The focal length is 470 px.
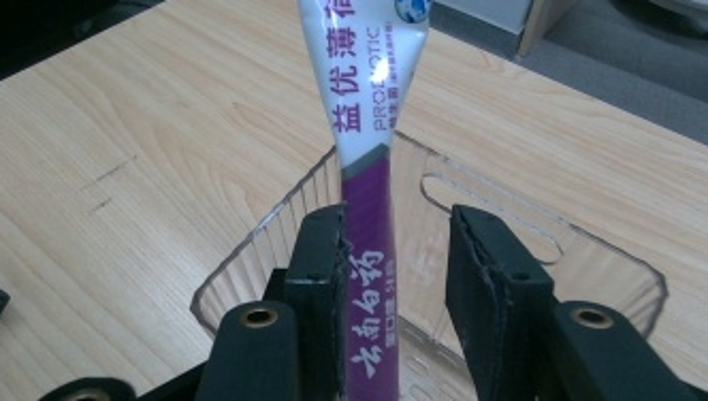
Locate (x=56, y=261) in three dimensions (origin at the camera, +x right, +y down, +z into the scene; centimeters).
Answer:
(-17.1, 3.5, 26.6)

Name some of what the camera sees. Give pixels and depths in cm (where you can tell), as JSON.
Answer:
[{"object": "white-and-purple tube", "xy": [367, 214], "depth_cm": 13.8}, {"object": "clear plastic basket", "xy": [591, 267]}]

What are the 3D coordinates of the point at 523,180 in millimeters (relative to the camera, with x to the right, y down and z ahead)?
(113, -13, 309)

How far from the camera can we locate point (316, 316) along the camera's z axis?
74mm

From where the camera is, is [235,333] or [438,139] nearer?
[235,333]

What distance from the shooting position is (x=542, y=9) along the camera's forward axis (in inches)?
51.36

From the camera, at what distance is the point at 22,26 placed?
124.5 cm

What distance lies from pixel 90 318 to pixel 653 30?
177.6cm

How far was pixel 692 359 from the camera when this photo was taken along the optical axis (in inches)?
9.13

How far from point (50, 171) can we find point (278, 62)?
18.4 cm

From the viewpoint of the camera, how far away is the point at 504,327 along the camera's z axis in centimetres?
7.2

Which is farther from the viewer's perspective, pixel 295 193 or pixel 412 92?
pixel 412 92

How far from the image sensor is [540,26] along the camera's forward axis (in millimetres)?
1388

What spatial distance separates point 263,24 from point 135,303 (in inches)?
10.81

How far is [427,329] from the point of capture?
0.763 ft

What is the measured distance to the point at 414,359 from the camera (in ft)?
0.76

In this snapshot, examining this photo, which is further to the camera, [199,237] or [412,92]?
[412,92]

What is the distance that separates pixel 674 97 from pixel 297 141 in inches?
53.73
